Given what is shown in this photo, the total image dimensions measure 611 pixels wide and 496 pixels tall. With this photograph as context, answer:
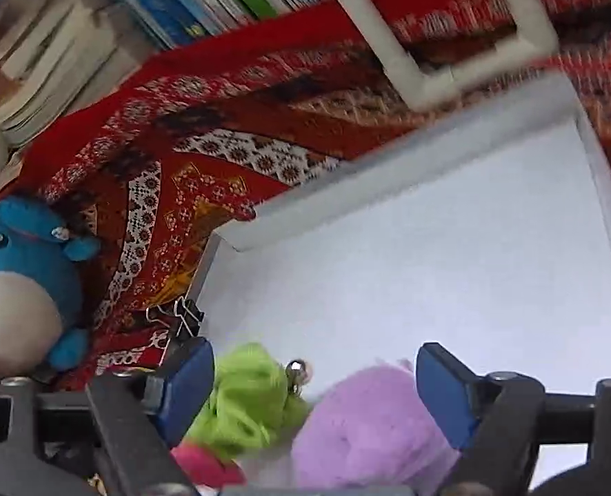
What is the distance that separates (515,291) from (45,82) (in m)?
0.421

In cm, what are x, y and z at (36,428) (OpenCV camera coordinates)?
(-4.4, 3.0, 7.3)

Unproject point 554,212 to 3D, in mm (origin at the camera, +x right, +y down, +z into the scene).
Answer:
(132, -18, 250)

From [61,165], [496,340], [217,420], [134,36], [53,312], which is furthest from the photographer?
[53,312]

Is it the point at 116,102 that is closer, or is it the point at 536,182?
the point at 536,182

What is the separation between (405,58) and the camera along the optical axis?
372 mm

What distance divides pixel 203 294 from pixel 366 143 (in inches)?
7.29

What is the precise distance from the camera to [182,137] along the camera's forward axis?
0.434 m

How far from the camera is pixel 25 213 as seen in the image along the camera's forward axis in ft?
1.596

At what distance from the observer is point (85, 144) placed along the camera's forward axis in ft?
1.430

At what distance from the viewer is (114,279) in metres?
0.572

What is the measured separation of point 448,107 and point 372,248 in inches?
5.35

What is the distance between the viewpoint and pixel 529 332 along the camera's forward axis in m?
0.222

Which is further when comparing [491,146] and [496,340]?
[491,146]

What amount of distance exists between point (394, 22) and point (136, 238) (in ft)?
1.124

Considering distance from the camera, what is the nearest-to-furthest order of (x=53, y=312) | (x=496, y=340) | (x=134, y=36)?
(x=496, y=340) → (x=134, y=36) → (x=53, y=312)

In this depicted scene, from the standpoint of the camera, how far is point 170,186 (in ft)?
1.566

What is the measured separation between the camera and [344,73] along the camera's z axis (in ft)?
1.346

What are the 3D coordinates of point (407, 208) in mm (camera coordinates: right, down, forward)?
(67, -26, 334)

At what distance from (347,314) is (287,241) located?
11.0cm

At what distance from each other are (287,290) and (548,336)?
198mm

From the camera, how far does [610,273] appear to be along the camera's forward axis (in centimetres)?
20.7

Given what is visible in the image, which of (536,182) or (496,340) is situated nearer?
(496,340)
